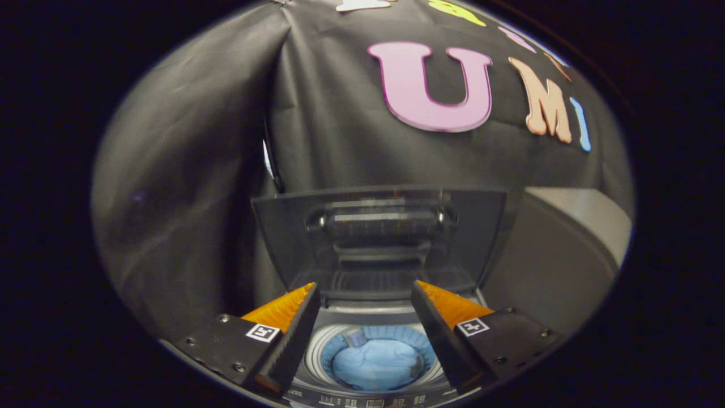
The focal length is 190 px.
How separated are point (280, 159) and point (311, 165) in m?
0.080

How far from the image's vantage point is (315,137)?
380 mm

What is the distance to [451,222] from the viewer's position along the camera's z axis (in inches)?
8.37

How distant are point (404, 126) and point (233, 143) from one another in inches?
14.11

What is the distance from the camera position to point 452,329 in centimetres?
7.0

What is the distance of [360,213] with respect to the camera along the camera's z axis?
21.7 cm

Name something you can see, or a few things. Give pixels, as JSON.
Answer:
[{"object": "clothes", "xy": [376, 362]}]

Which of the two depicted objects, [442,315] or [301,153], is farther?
[301,153]

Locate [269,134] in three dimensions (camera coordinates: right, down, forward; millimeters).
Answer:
(-225, -203, 350)

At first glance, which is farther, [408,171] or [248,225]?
[408,171]

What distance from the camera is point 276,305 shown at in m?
0.097

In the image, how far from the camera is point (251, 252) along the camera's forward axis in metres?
0.322

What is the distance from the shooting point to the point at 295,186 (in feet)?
1.341

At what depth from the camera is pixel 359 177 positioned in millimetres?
446

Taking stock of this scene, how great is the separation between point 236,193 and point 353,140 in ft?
0.935

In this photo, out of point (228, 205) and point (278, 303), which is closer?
point (278, 303)

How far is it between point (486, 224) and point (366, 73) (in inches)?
16.92

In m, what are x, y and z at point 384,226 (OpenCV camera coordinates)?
(0.020, 0.021, 0.219)
